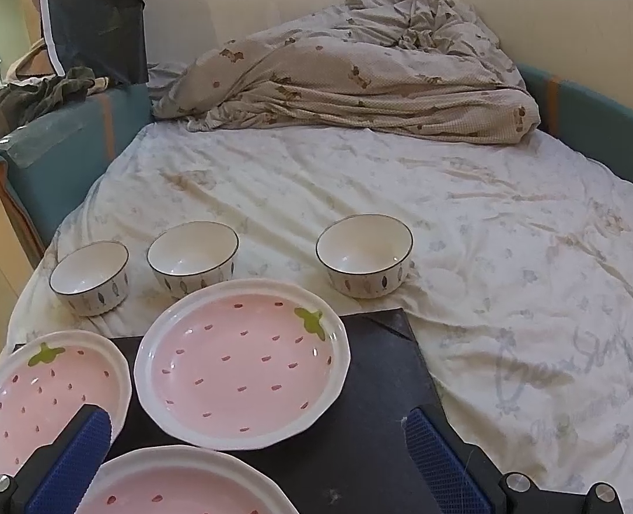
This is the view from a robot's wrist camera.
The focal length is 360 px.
(1) From this vantage point, how far off is the spot at (x=229, y=237)?
(A) 37.5 in
(B) 8.1 in
(C) 17.5 in
(D) 80.6 in
Solution: C
(2) Relative to the camera, is the spot at (x=221, y=155) nearer than the spot at (x=41, y=365)?
(A) Yes
(B) No
Solution: B
(3) Pick the farther one: the spot at (x=13, y=245) or the spot at (x=90, y=217).
(A) the spot at (x=90, y=217)
(B) the spot at (x=13, y=245)
Solution: B
(4) how far is the spot at (x=90, y=217) from the spot at (x=13, y=245) in real life
(A) 25.5 in
(B) 16.6 in
(C) 39.4 in
(D) 60.7 in
Solution: B
(5) How far off is the spot at (x=317, y=235) from the spot at (x=41, y=365)?
(A) 15.6 in
(B) 8.7 in
Solution: A
